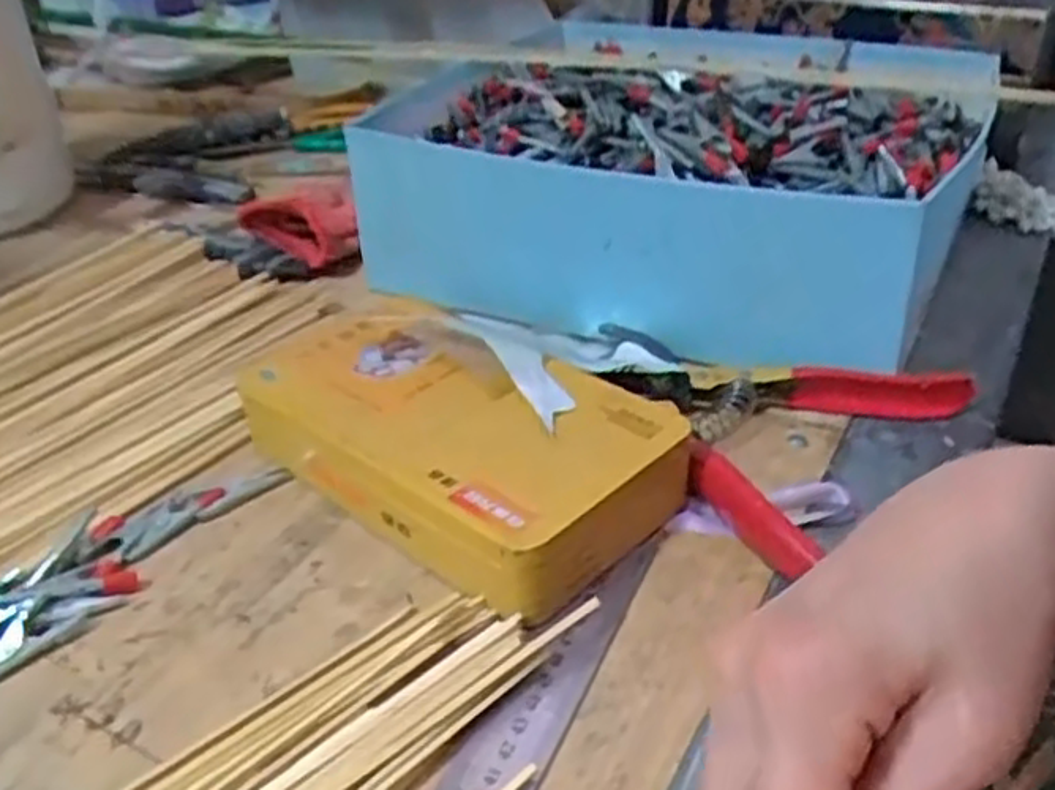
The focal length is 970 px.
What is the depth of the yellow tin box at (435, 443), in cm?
41.8
